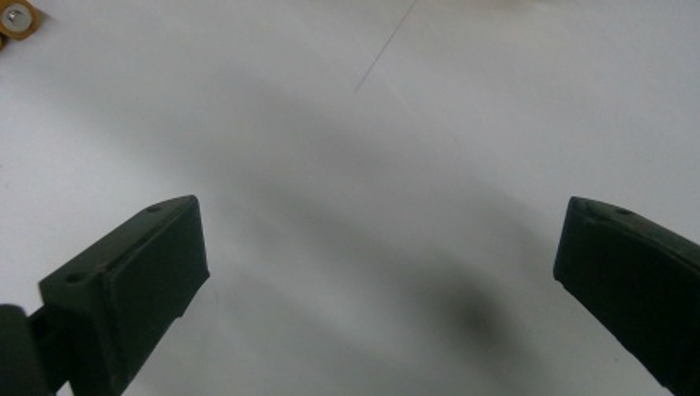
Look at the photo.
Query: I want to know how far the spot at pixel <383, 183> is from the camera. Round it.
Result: roughly 12 cm
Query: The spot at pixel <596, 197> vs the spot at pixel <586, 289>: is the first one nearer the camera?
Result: no
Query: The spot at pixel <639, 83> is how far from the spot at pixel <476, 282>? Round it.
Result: roughly 11 cm
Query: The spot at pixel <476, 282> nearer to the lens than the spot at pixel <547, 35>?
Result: yes
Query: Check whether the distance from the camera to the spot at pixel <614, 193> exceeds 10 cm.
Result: yes
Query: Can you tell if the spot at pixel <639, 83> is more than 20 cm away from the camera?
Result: no
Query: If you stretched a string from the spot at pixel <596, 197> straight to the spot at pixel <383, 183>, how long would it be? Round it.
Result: roughly 8 cm
